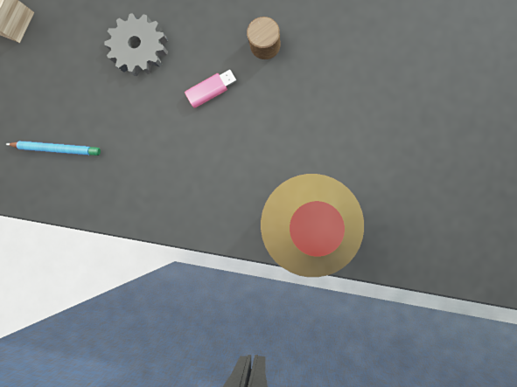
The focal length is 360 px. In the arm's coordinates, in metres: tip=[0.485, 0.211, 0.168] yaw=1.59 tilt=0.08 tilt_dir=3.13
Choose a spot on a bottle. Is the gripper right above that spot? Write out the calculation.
Bottle: pixel (312, 225)
Going straight down, the gripper lands at: (278, 262)
Gap right in the image ≈ 0.025 m
Gap up in the image ≈ 0.042 m
Image right, in the arm's axes = (cos(yaw), sin(yaw)) = (cos(1.59), sin(1.59)) = (-0.019, 1.000)
Image up, in the arm's axes = (-sin(yaw), cos(yaw)) = (-1.000, -0.019)
Move = gap right × image right + gap up × image up = 0.025 × (-0.019, 1.000) + 0.042 × (-1.000, -0.019) = (-0.042, 0.024) m
Goal = tip + move = (0.485, 0.211) + (-0.042, 0.024) = (0.443, 0.235) m
Distance to move = √((-0.042)² + 0.024²) = 0.048 m
Lined up (within 0.02 m)? 0.048 ≥ 0.02, so no
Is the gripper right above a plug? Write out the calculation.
Plug: pixel (210, 88)
Going straight down, the gripper lands at: (278, 262)
Gap right in the image ≈ -0.064 m
Gap up in the image ≈ 0.168 m
Image right, in the arm's axes = (cos(yaw), sin(yaw)) = (cos(1.59), sin(1.59)) = (-0.019, 1.000)
Image up, in the arm's axes = (-sin(yaw), cos(yaw)) = (-1.000, -0.019)
Move = gap right × image right + gap up × image up = -0.064 × (-0.019, 1.000) + 0.168 × (-1.000, -0.019) = (-0.167, -0.067) m
Goal = tip + move = (0.485, 0.211) + (-0.167, -0.067) = (0.318, 0.144) m
Distance to move = √((-0.167)² + (-0.067)²) = 0.180 m
Lined up (within 0.02 m)? 0.180 ≥ 0.02, so no
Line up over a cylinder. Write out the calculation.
Cylinder: pixel (263, 38)
Going straight down, the gripper lands at: (278, 262)
Gap right in the image ≈ -0.011 m
Gap up in the image ≈ 0.209 m
Image right, in the arm's axes = (cos(yaw), sin(yaw)) = (cos(1.59), sin(1.59)) = (-0.019, 1.000)
Image up, in the arm's axes = (-sin(yaw), cos(yaw)) = (-1.000, -0.019)
Move = gap right × image right + gap up × image up = -0.011 × (-0.019, 1.000) + 0.209 × (-1.000, -0.019) = (-0.209, -0.015) m
Goal = tip + move = (0.485, 0.211) + (-0.209, -0.015) = (0.276, 0.196) m
Distance to move = √((-0.209)² + (-0.015)²) = 0.210 m
Lined up before moving (within 0.02 m)? 0.210 ≥ 0.02, so no
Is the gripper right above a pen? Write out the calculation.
Pen: pixel (56, 148)
Going straight down, the gripper lands at: (278, 262)
Gap right in the image ≈ -0.216 m
Gap up in the image ≈ 0.111 m
Image right, in the arm's axes = (cos(yaw), sin(yaw)) = (cos(1.59), sin(1.59)) = (-0.019, 1.000)
Image up, in the arm's axes = (-sin(yaw), cos(yaw)) = (-1.000, -0.019)
Move = gap right × image right + gap up × image up = -0.216 × (-0.019, 1.000) + 0.111 × (-1.000, -0.019) = (-0.107, -0.218) m
Goal = tip + move = (0.485, 0.211) + (-0.107, -0.218) = (0.378, -0.007) m
Distance to move = √((-0.107)² + (-0.218)²) = 0.243 m
Lined up (within 0.02 m)? 0.243 ≥ 0.02, so no
